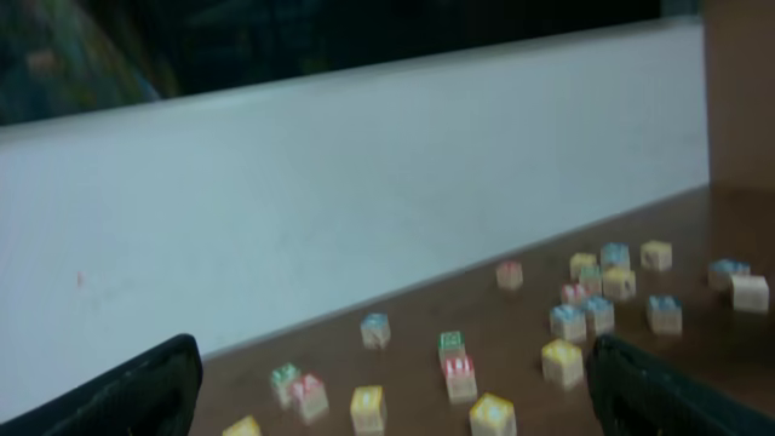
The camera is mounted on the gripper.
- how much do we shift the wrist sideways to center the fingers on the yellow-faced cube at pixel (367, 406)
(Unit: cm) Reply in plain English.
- With respect to the gripper tips, the lateral displacement of the yellow-faced cube at pixel (367, 406) is 2.3 centimeters left.
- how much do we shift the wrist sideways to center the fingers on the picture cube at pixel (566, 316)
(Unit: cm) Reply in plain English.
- With respect to the gripper tips, the lateral displacement of the picture cube at pixel (566, 316) is 21.0 centimeters right.
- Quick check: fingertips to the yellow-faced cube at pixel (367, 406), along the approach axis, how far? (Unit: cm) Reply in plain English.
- The gripper's remaining advance to be level with the yellow-faced cube at pixel (367, 406) is 19.6 centimeters.
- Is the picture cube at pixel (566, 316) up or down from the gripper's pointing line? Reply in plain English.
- For pointing at the picture cube at pixel (566, 316), the required vertical shift in the end effector's frame is down.
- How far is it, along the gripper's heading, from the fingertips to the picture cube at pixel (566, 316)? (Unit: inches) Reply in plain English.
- The forward distance from the fingertips along the gripper's pointing direction to the picture cube at pixel (566, 316) is 11.8 inches.
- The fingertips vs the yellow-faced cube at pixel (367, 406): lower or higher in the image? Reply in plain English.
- In the image, the fingertips appear higher than the yellow-faced cube at pixel (367, 406).
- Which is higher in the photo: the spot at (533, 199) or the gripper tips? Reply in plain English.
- In the photo, the spot at (533, 199) appears higher than the gripper tips.
